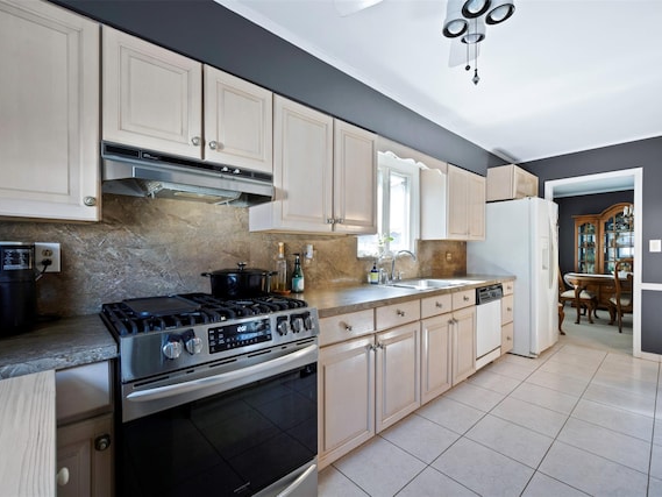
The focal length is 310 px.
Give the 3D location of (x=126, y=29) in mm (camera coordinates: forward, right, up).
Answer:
(1277, -858, 914)

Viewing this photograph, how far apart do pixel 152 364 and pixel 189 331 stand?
0.15 m

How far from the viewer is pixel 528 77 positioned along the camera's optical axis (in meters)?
2.38

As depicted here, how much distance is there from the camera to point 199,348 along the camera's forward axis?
1.11 meters

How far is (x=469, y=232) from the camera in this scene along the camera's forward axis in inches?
138

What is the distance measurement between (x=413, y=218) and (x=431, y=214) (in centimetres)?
18

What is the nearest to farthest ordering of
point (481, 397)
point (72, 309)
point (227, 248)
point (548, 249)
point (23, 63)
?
point (23, 63)
point (72, 309)
point (227, 248)
point (481, 397)
point (548, 249)

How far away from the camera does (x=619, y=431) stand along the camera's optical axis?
206 cm

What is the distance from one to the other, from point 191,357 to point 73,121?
1.00 metres

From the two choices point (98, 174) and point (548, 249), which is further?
point (548, 249)

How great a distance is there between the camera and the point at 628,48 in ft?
6.75

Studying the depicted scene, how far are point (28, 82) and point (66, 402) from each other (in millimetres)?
1105

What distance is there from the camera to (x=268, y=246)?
2.05 metres

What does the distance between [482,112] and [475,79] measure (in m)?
1.29

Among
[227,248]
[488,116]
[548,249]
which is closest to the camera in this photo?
[227,248]

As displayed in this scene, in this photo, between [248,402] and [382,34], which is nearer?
[248,402]

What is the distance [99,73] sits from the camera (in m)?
1.22

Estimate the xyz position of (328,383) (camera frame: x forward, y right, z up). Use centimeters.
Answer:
(162, -1, -71)

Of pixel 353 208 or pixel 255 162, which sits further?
pixel 353 208

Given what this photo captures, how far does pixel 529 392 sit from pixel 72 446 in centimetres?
302

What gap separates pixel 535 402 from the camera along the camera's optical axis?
8.00 feet

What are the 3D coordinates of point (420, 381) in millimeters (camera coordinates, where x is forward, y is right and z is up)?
(2199, 633, -943)

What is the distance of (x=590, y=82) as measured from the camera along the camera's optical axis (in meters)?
2.47
